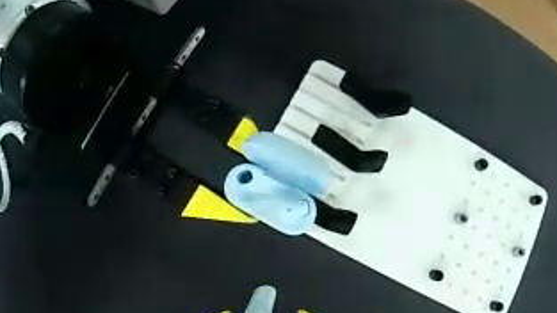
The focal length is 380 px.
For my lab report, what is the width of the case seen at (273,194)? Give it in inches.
1

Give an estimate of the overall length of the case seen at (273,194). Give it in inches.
2

